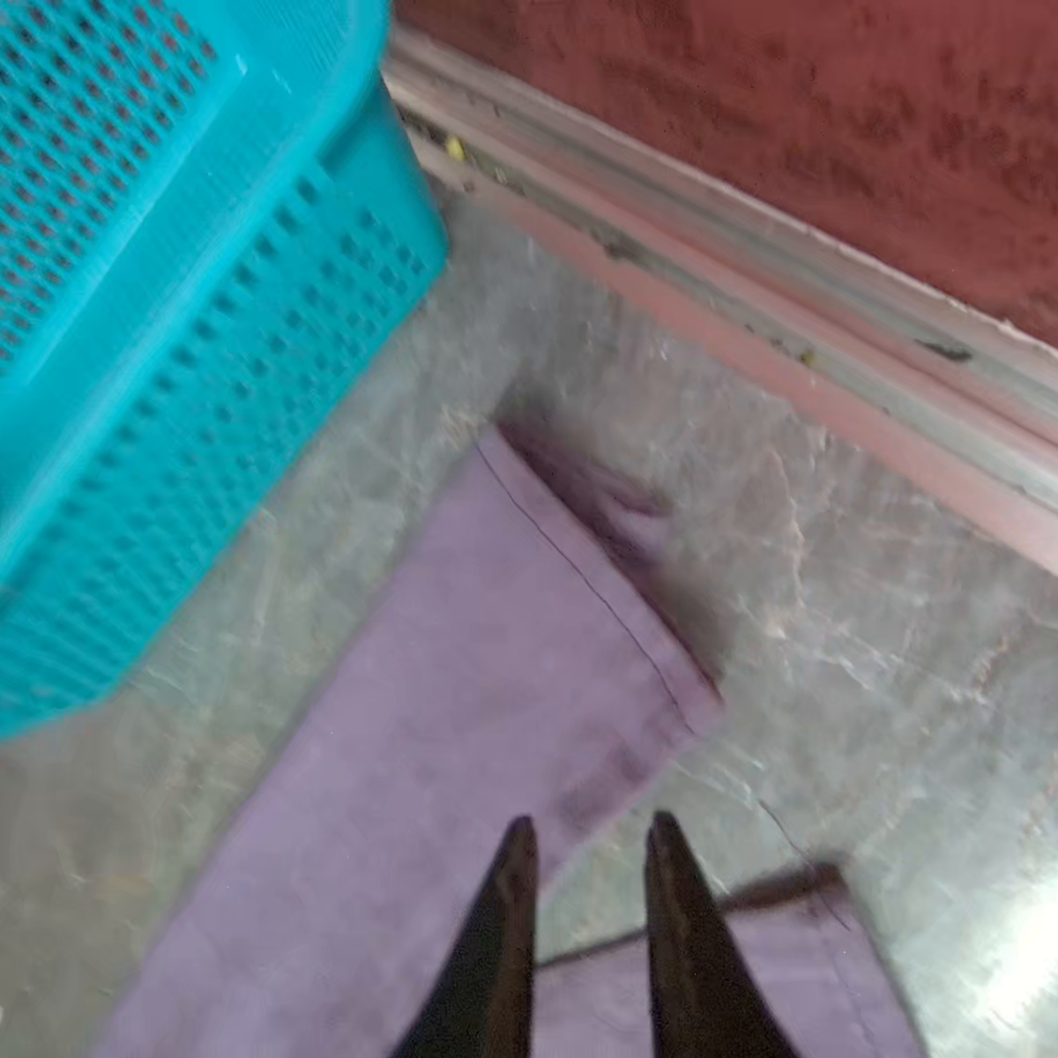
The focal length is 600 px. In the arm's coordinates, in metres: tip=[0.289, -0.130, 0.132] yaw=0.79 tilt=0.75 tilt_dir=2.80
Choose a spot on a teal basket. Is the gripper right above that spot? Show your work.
Teal basket: at (101, 240)
Where the gripper would land: (705, 741)
Error right in the image ≈ -0.328 m
Error up in the image ≈ 0.243 m
Image right, in the arm's axes = (cos(yaw), sin(yaw)) = (cos(0.79), sin(0.79)) = (0.704, 0.710)
Image up, in the arm's axes = (-sin(yaw), cos(yaw)) = (-0.710, 0.704)
Move = error right × image right + error up × image up = -0.328 × (0.704, 0.710) + 0.243 × (-0.710, 0.704) = (-0.403, -0.062) m
New position = tip + move = (0.289, -0.130) + (-0.403, -0.062) = (-0.114, -0.192) m
Distance to move = √((-0.403)² + (-0.062)²) = 0.408 m
Lined up (within 0.02 m)? 0.408 ≥ 0.02, so no
